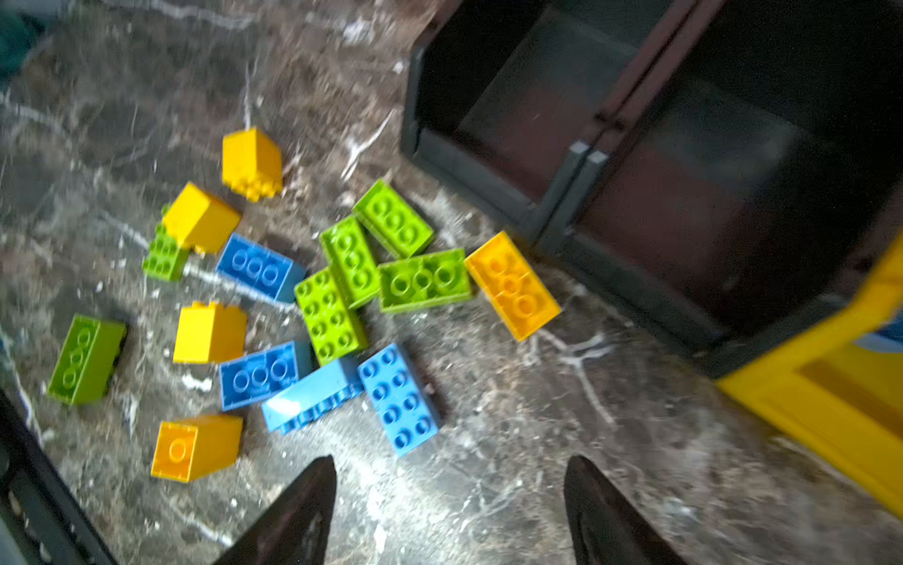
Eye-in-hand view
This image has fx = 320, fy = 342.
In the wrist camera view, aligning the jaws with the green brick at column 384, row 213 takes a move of 48 millimetres left and 28 millimetres up.
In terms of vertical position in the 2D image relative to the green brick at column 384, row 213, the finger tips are further down.
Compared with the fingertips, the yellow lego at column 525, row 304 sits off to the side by 53 millimetres right.
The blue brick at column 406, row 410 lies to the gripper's left.
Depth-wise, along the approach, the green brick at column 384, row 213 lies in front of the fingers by 186 millimetres.
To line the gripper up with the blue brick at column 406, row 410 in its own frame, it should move 26 millimetres left and 71 millimetres down.
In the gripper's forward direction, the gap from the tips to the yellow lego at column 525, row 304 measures 120 millimetres.
